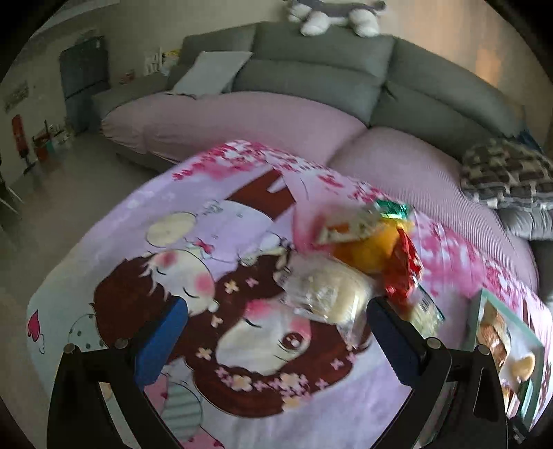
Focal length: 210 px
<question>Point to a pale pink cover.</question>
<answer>(241, 117)</answer>
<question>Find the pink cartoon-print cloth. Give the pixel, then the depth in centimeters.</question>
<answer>(214, 262), 23 cm</answer>
